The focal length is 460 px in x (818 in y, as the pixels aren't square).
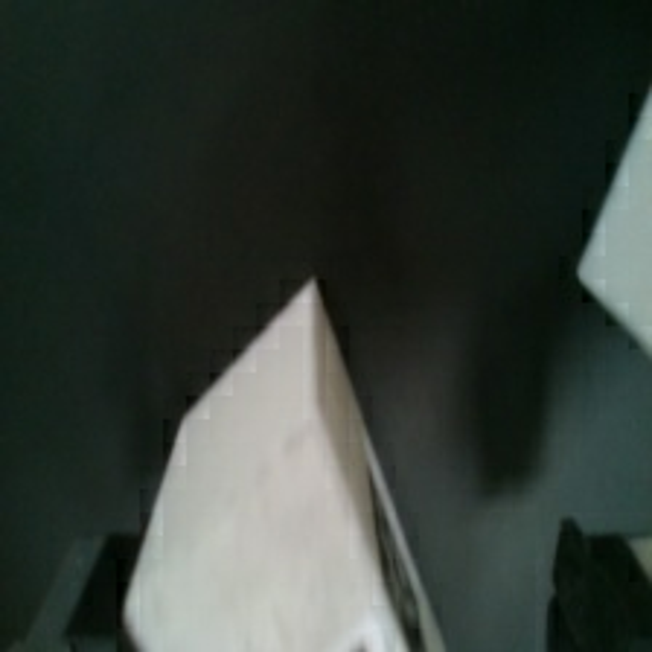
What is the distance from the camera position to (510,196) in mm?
86

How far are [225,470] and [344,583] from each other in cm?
2.0

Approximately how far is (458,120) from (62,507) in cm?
8.7

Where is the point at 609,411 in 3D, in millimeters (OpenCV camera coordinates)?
(57, 10, 94)

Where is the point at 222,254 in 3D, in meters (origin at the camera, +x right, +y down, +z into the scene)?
(-0.020, -0.007, 0.085)

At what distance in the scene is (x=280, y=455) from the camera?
0.062 metres

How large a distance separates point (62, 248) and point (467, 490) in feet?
0.270

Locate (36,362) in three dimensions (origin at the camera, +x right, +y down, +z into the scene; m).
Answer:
(-0.055, 0.004, 0.087)

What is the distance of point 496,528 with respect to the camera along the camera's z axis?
0.098 meters

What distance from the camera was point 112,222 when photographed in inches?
3.27

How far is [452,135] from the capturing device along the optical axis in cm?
8.3

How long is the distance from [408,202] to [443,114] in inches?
0.41

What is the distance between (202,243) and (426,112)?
43mm

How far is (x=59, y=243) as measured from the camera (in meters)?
0.083

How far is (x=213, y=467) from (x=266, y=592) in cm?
1.5

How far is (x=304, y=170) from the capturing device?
0.083m

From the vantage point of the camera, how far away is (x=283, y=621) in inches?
2.52

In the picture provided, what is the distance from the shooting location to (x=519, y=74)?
0.269 ft
